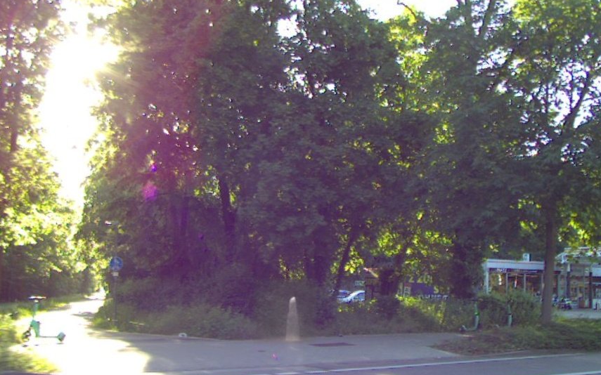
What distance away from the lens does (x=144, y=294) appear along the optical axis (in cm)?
3763

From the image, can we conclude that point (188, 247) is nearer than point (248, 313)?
No

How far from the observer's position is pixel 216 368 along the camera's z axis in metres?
13.1

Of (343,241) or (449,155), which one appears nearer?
(449,155)

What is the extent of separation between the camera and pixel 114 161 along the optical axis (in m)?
40.8

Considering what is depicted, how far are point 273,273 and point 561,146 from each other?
16577mm

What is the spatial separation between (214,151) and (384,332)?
882cm

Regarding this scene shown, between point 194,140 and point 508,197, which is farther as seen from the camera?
point 194,140

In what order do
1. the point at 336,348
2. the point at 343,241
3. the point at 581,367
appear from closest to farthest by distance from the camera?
1. the point at 581,367
2. the point at 336,348
3. the point at 343,241

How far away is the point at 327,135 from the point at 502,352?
8.63 meters

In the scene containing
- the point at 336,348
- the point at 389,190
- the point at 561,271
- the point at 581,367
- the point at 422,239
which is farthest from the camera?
the point at 561,271

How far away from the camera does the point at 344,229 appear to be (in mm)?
26939

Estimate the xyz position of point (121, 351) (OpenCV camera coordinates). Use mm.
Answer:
(-4004, 3496, 14883)

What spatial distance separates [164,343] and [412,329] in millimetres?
9546

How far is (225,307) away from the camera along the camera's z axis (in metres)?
21.6

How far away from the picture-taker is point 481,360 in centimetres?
1459

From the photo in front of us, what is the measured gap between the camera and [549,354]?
53.7ft

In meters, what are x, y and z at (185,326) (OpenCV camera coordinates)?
(-3.74, 4.31, 21.91)

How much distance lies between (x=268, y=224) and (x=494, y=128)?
8565 mm

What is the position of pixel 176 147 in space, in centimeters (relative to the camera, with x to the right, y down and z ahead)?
(-534, -165, 2956)

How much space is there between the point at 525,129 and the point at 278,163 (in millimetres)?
7064

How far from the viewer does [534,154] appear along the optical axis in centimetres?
1784

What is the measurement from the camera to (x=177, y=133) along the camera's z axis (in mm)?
30416
